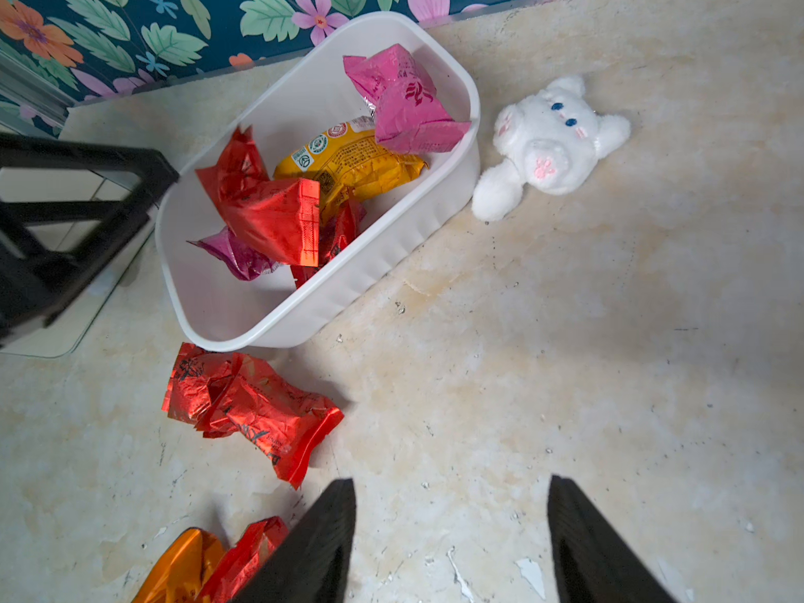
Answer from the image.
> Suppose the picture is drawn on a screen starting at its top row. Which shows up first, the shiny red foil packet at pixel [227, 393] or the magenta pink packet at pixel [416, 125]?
The magenta pink packet
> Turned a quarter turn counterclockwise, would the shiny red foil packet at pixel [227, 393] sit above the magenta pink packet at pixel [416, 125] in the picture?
No
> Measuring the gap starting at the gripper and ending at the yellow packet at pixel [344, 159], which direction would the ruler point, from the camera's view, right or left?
Left
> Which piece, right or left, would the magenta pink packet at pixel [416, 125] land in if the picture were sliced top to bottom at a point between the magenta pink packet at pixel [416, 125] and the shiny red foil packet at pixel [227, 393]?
Right
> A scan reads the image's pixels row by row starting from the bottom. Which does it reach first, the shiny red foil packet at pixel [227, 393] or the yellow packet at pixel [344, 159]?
The shiny red foil packet
